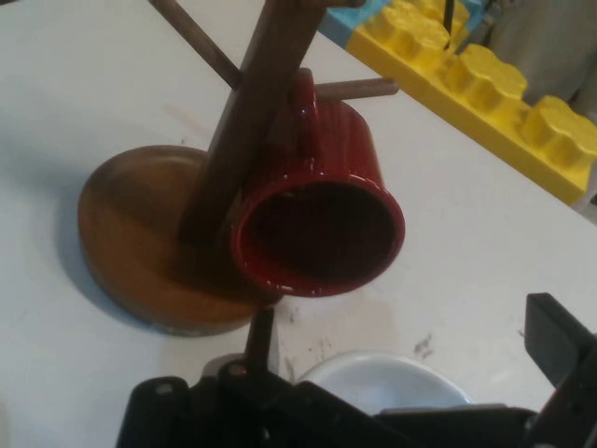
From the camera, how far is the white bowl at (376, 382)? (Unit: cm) Estimated at 31.0 cm.
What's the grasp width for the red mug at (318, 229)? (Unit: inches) That'd be about 3.6 in.
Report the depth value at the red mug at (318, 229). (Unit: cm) I'd estimate 38.1 cm.
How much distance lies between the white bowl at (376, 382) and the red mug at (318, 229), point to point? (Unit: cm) About 11.3 cm.
